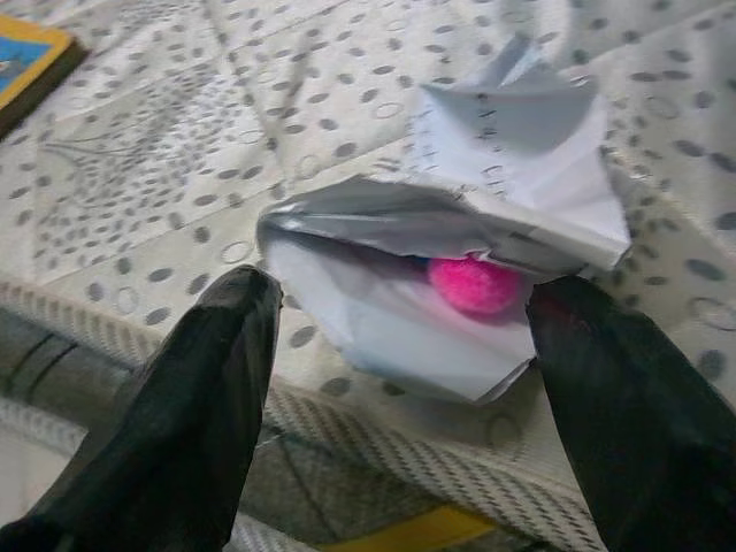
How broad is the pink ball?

1.2 cm

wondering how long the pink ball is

2.0 cm

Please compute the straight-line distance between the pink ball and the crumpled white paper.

0.9 cm

